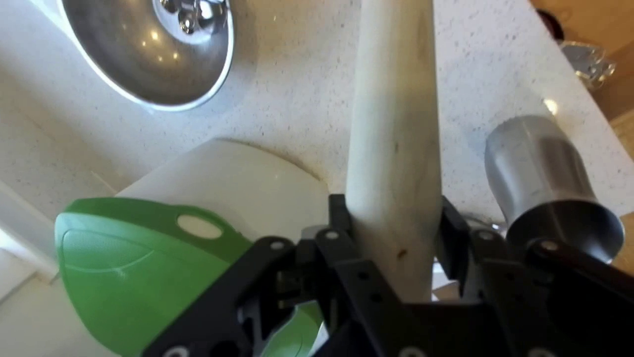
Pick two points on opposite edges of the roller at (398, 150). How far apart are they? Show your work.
Actual size ≈ 3.8 cm
Endpoints: (348, 150), (439, 150)
Apparent size = 439 - 348 = 91 px
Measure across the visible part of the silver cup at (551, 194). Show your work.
Actual size ≈ 8.2 cm
Endpoints: (506, 222), (587, 173)
Apparent size = sqrt((587 - 506)^2 + (222 - 173)^2) = 95 px
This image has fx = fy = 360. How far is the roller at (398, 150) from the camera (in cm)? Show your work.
Depth = focal length * actual size / apparent size = 360 * 3.8 / 91 = 15.0 cm
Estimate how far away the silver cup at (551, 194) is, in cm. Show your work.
Depth = focal length * actual size / apparent size = 360 * 8.2 / 95 = 31.1 cm
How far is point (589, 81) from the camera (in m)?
0.446
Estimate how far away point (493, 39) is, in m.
0.362
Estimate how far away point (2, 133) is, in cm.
64.0
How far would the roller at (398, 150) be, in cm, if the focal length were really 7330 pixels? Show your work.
Depth = focal length * actual size / apparent size = 7330 * 3.8 / 91 = 306.1 cm
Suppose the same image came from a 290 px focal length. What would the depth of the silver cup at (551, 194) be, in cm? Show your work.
Depth = focal length * actual size / apparent size = 290 * 8.2 / 95 = 25.0 cm
